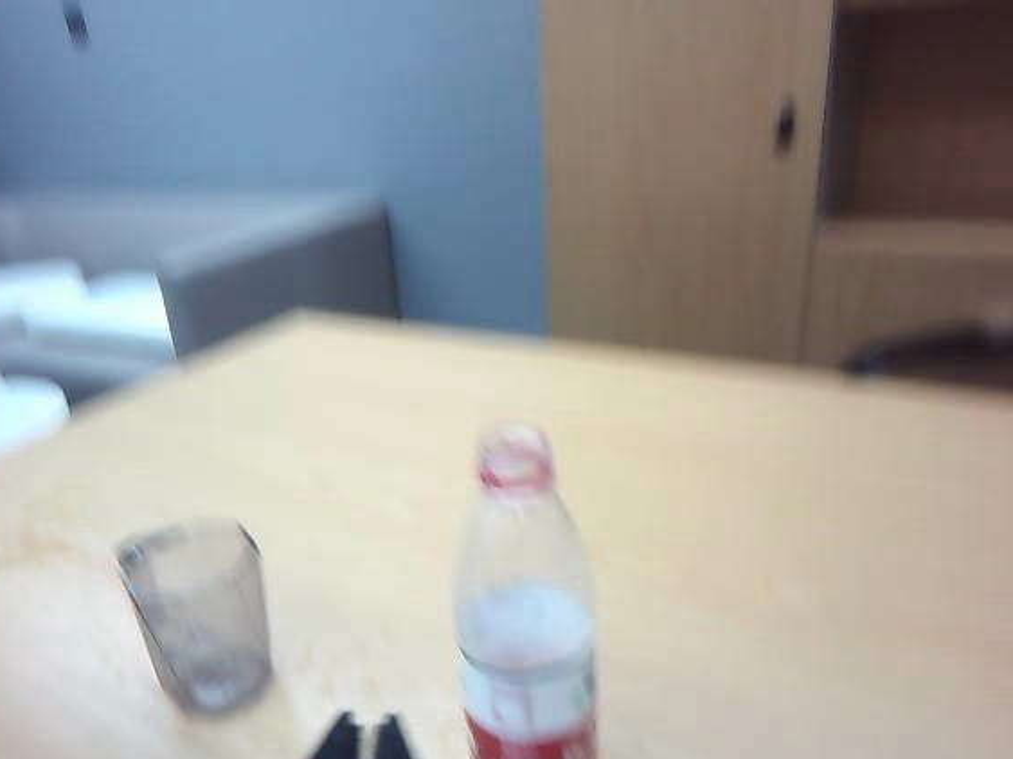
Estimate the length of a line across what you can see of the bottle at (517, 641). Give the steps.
Actual span ≈ 5.9 cm
Edges: (460, 643), (593, 639)
Span in the image = sqrt((593 - 460)^2 + (643 - 639)^2) = 133 px
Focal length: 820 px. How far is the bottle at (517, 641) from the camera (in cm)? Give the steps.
Depth = focal length * actual span / span in the image = 820 * 5.9 / 133 = 36.4 cm
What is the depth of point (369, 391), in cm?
100.5
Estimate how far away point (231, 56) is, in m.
2.388
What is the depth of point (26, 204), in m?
3.103
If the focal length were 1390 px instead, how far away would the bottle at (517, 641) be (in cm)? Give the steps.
Depth = focal length * actual span / span in the image = 1390 * 5.9 / 133 = 61.7 cm
